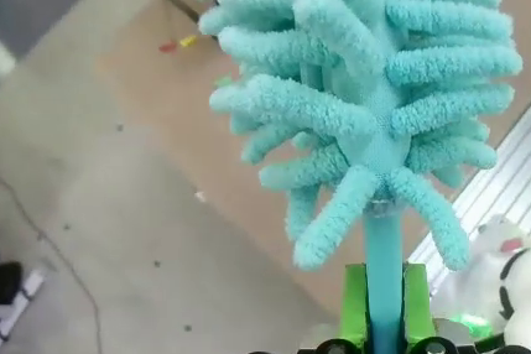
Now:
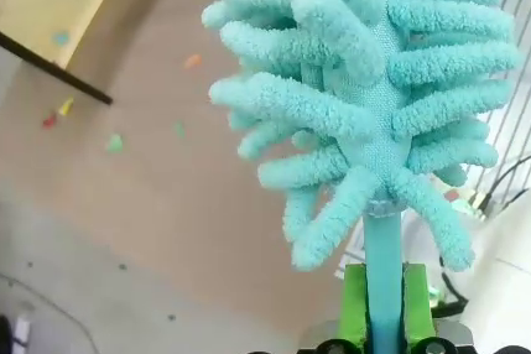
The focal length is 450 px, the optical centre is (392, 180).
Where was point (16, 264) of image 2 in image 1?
[53, 222]
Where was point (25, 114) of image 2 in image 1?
[151, 34]
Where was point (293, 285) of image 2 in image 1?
[352, 261]
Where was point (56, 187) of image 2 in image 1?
[155, 102]
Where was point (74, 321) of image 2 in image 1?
[89, 296]
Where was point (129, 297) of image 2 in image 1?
[152, 293]
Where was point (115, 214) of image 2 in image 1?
[203, 143]
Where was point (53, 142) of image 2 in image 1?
[169, 65]
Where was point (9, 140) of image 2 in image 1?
[126, 50]
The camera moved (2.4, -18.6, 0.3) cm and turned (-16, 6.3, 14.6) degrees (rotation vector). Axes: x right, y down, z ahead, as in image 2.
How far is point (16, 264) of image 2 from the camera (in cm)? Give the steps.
In image 1: (53, 222)
Lens distortion: too large to triangulate
Estimated depth ≈ 126.9 cm
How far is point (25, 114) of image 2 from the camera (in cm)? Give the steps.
In image 1: (151, 34)
Lens distortion: too large to triangulate
Estimated depth ≈ 51.7 cm
